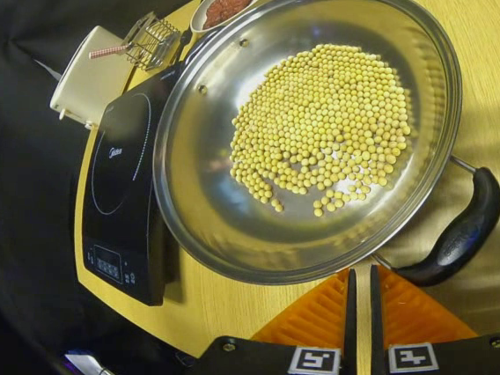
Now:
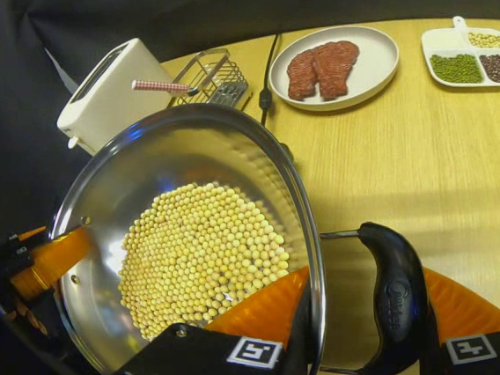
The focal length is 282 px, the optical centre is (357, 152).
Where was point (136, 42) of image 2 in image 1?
[97, 28]
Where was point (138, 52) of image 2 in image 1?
[100, 35]
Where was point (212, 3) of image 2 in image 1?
out of view
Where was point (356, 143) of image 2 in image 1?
hidden
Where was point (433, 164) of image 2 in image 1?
hidden
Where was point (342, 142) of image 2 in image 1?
hidden
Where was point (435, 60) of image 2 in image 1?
out of view
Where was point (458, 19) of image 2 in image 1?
out of view
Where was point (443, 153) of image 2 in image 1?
hidden
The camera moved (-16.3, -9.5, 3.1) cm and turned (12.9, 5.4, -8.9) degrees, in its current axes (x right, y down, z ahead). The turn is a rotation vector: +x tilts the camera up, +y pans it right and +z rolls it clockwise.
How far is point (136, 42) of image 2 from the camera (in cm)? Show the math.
In image 1: (97, 28)
Lens distortion: too large to triangulate
Estimated depth: about 34.0 cm
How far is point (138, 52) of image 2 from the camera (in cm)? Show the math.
In image 1: (100, 35)
Lens distortion: too large to triangulate
Estimated depth: about 35.1 cm
